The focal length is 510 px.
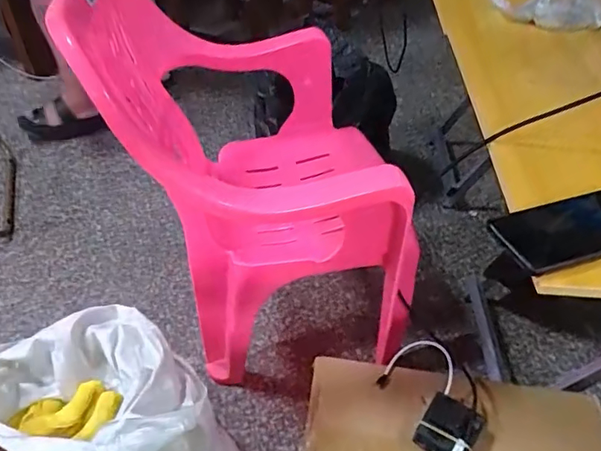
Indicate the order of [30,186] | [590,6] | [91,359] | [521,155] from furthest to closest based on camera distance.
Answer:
[30,186] > [590,6] > [91,359] > [521,155]

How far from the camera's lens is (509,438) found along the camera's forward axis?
2.398ft

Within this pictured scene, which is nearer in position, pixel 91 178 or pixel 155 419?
pixel 155 419

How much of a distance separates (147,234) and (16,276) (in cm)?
31.9

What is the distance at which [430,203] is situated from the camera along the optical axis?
1.402 metres

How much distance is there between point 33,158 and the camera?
1553mm

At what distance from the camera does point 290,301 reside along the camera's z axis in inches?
44.38

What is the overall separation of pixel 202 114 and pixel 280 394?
1026 mm

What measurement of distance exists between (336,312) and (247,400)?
0.273 meters

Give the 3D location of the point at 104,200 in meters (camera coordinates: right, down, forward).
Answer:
(-0.539, -0.069, 1.380)

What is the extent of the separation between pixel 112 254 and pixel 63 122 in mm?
590

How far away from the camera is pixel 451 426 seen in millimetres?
721

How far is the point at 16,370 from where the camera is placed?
733 mm

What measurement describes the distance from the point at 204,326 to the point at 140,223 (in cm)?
46.8

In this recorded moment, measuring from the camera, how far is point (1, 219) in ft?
4.445

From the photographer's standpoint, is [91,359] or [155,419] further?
[91,359]

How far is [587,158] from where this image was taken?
0.629 m

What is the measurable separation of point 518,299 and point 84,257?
39.54 inches

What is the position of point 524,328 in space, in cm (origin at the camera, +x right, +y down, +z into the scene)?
(46.4, 21.5, 109.8)

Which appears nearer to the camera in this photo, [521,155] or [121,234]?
[521,155]

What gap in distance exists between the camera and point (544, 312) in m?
1.107

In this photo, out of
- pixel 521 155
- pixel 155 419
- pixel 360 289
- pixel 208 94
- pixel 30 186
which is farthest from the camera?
pixel 208 94

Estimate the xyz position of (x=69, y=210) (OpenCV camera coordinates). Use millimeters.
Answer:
(-618, -39, 1336)
